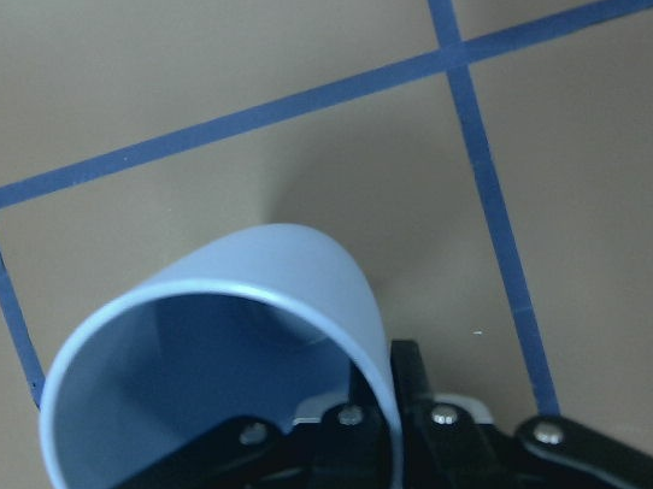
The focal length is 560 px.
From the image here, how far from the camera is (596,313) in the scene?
0.813 feet

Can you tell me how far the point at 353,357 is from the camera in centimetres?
12.5

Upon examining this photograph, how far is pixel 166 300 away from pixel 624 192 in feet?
0.63

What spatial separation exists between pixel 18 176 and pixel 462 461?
0.836 ft

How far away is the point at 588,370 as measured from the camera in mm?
252

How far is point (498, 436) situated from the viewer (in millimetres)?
109

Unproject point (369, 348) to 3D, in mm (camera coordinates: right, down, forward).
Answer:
(10, 25, 133)

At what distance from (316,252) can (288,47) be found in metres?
0.10

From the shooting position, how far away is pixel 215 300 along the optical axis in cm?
23.0

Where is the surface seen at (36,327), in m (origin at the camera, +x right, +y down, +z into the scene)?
(-0.143, 0.041, 0.284)

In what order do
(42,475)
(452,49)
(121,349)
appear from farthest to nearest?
(42,475)
(452,49)
(121,349)

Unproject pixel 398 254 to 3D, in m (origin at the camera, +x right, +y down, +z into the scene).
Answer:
(0.033, 0.005, 0.255)

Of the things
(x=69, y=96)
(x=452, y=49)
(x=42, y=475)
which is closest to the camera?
(x=452, y=49)

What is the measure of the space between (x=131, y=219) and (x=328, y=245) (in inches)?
3.95

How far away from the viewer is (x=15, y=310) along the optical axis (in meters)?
0.28

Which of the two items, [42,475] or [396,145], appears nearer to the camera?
[396,145]

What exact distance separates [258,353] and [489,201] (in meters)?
0.12

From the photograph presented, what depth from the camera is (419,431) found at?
0.378 feet

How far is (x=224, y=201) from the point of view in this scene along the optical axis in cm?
26.2

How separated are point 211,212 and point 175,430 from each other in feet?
0.37

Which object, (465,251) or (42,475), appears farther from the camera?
(42,475)

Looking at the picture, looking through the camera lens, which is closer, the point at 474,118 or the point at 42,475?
the point at 474,118

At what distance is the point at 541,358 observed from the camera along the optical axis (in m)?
0.25
